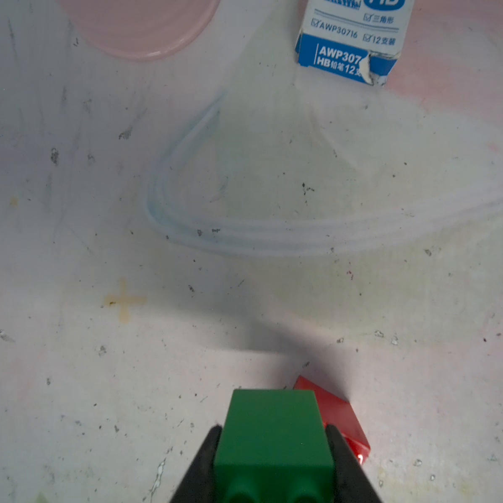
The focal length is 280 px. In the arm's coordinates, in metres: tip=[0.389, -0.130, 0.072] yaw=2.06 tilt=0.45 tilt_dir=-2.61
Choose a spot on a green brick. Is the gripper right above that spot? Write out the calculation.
Green brick: pixel (275, 465)
Where the gripper would land: (273, 429)
Error right in the image ≈ 0.001 m
Error up in the image ≈ 0.008 m (measured in the arm's xy plane; from this camera angle, the point appears below the landing spot)
Image right, in the arm's axes = (cos(yaw), sin(yaw)) = (cos(2.06), sin(2.06)) = (-0.470, 0.883)
Image up, in the arm's axes = (-sin(yaw), cos(yaw)) = (-0.883, -0.470)
Move = error right × image right + error up × image up = 0.001 × (-0.470, 0.883) + 0.008 × (-0.883, -0.470) = (-0.008, -0.003) m
New position = tip + move = (0.389, -0.130) + (-0.008, -0.003) = (0.381, -0.133) m
Distance to move = √((-0.008)² + (-0.003)²) = 0.009 m
Lined up (within 0.02 m)? 0.009 < 0.02, so yes
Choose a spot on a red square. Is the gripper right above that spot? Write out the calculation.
Red square: pixel (336, 411)
Where the gripper would land: (273, 429)
Error right in the image ≈ 0.030 m
Error up in the image ≈ -0.017 m (measured in the arm's xy plane; from this camera angle, the point appears above the landing spot)
Image right, in the arm's axes = (cos(yaw), sin(yaw)) = (cos(2.06), sin(2.06)) = (-0.470, 0.883)
Image up, in the arm's axes = (-sin(yaw), cos(yaw)) = (-0.883, -0.470)
Move = error right × image right + error up × image up = 0.030 × (-0.470, 0.883) + (-0.017) × (-0.883, -0.470) = (0.001, 0.034) m
New position = tip + move = (0.389, -0.130) + (0.001, 0.034) = (0.390, -0.096) m
Distance to move = √(0.001² + 0.034²) = 0.034 m
Lined up (within 0.02 m)? 0.034 ≥ 0.02, so no
